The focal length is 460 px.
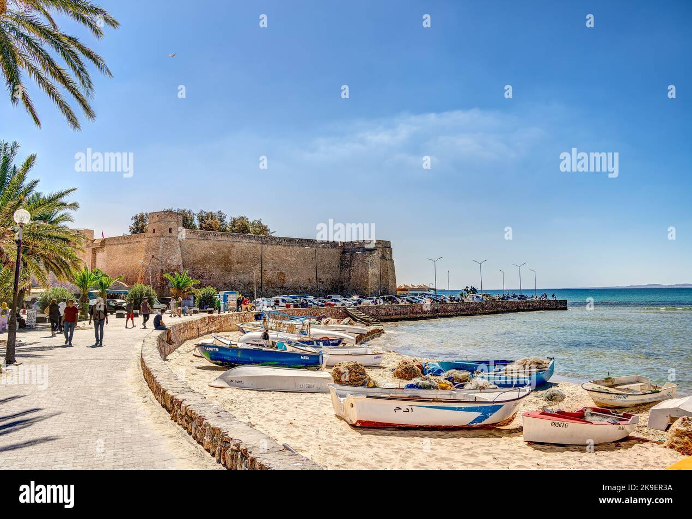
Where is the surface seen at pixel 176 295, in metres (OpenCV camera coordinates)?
(-10.97, 2.32, 29.84)

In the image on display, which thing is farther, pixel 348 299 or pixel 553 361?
pixel 348 299

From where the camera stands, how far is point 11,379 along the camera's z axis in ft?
23.8

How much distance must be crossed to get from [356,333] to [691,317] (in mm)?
32955

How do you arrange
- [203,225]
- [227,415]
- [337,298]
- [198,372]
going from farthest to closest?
[203,225] → [337,298] → [198,372] → [227,415]

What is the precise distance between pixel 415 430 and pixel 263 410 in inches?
104

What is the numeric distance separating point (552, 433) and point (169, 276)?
2743 cm

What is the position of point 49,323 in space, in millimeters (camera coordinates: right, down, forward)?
(-11560, 2503, 17976)

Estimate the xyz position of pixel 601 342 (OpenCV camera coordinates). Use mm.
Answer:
(12719, 4147, 22980)

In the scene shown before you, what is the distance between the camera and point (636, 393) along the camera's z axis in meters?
9.75

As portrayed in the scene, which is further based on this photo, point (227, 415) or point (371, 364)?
point (371, 364)

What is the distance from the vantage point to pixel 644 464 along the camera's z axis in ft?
20.8

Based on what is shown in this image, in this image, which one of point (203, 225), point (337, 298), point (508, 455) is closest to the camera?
point (508, 455)

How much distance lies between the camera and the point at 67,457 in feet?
13.1

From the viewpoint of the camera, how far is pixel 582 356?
18368 mm

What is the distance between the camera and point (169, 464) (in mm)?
4023

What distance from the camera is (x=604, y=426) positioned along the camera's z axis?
7101 millimetres

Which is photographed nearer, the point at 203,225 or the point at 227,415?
the point at 227,415

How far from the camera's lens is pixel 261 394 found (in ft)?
31.4

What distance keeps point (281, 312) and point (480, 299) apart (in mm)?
34782

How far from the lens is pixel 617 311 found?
50.7 meters

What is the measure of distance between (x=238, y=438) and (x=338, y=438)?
3.26 m

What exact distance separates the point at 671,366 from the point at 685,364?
786mm
